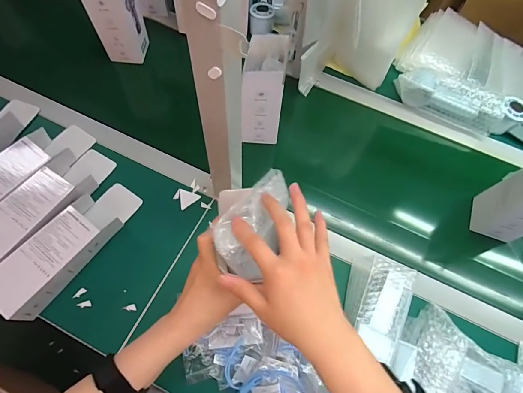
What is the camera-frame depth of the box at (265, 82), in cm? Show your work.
Edge pixels: (269, 34), (254, 143)
True span across the line of sight ≈ 19.9 cm
Apparent span = √((269 - 254)² + (143 - 34)²) = 110 px
Focal length ≈ 330 px
Depth = focal length × true span / apparent span = 330 × 19.9 / 110 = 59.7 cm
